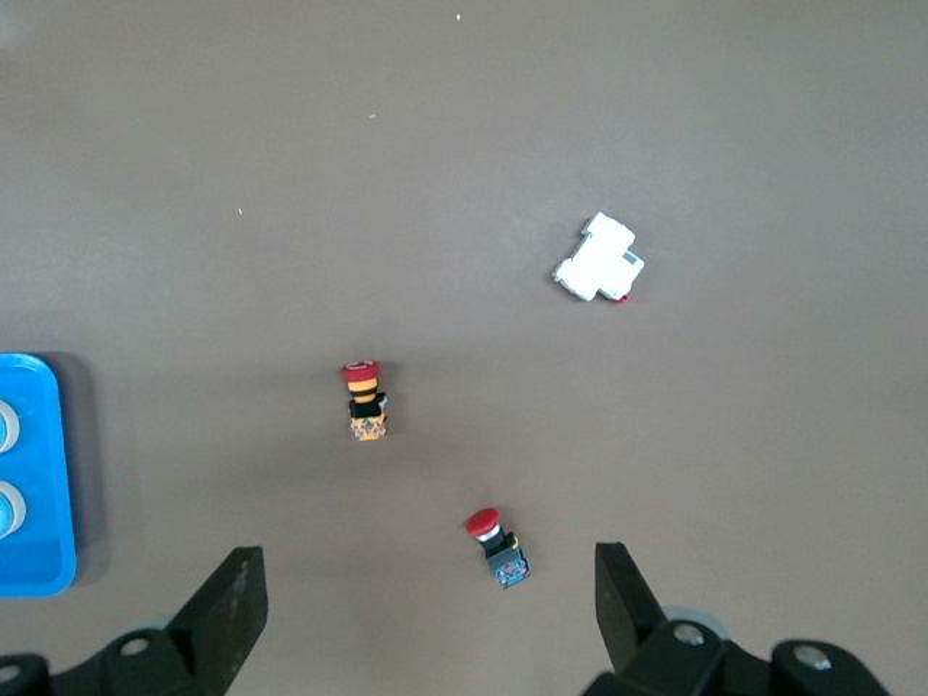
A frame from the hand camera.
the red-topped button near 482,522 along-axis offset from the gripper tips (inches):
16
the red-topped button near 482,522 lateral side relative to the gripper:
right
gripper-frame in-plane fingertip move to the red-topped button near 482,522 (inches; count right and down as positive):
[1, 7]
